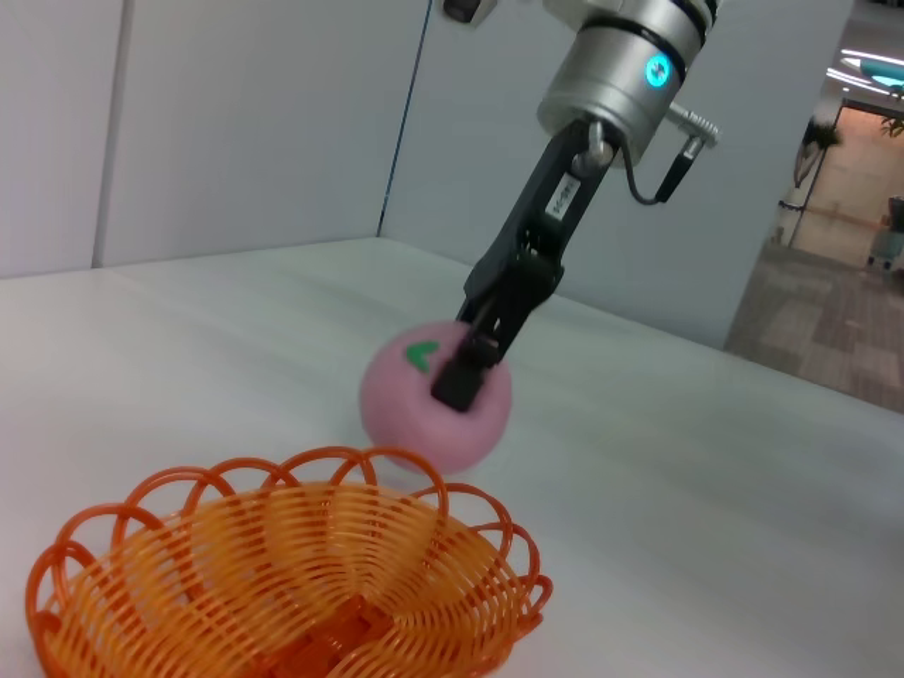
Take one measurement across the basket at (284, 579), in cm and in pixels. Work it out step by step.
Actual size ≈ 15.9 cm
Edge pixels: (36, 562), (540, 562)
Size in the image = 540 − 36 = 504 px
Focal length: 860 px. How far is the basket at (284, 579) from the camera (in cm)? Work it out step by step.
Distance = focal length × actual size ÷ size in the image = 860 × 15.9 ÷ 504 = 27.1 cm
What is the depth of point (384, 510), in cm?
30.6
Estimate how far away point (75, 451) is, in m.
0.35
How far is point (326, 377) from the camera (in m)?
0.49
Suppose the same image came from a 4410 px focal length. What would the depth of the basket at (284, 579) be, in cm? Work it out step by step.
Distance = focal length × actual size ÷ size in the image = 4410 × 15.9 ÷ 504 = 139.1 cm
